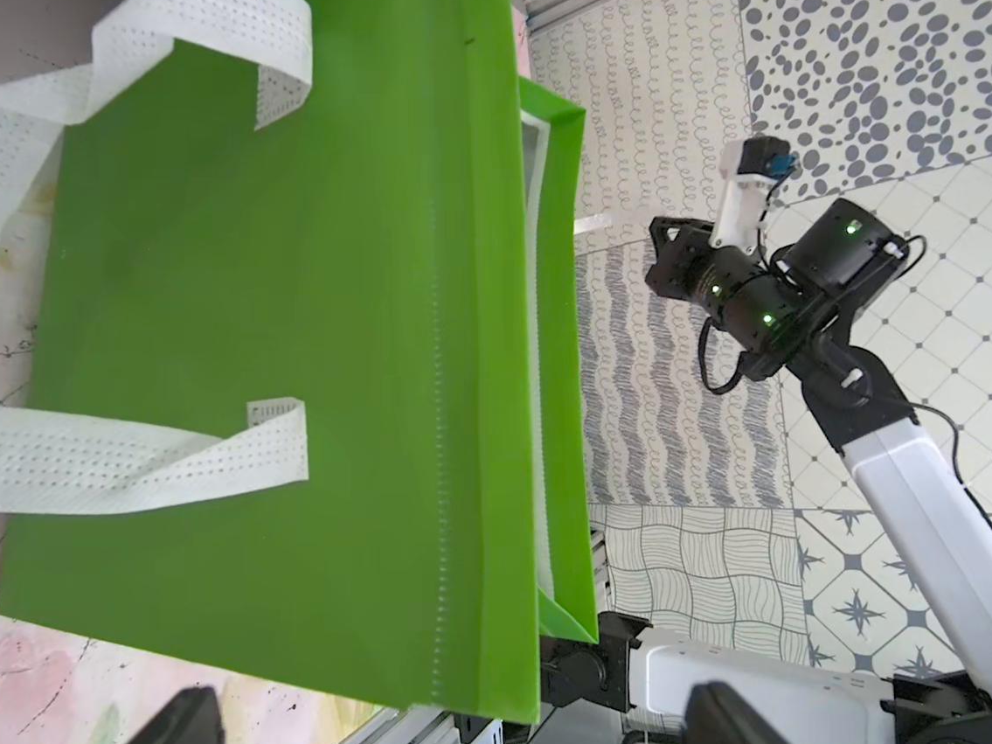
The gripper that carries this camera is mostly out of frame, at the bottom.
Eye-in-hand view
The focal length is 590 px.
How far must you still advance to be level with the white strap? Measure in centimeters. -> 6.0
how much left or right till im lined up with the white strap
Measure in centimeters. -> 11.1 to the left
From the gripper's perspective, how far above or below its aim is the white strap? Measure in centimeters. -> 0.7 up
